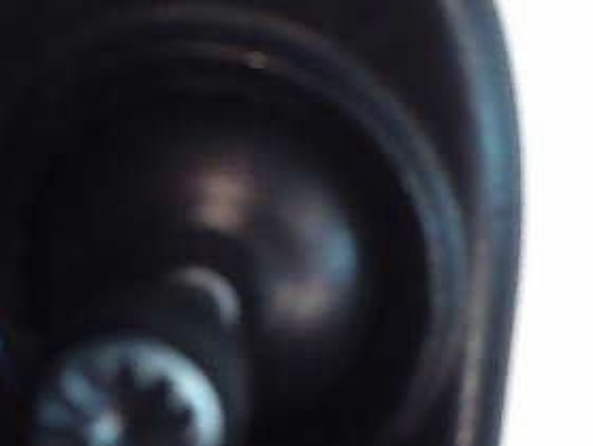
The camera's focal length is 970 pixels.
### Of the surface at [553, 225] and the surface at [199, 442], which is a longer way from the camera?
surface at [553, 225]

### i need the depth for the surface at [45, 348]
In inches, please.
2.4

### hey which is further back, the surface at [568, 376] or the surface at [154, 282]
surface at [568, 376]

### Say whether the surface at [114, 101] is located less than 1 in from the camera that shot this. Return a boolean.
false

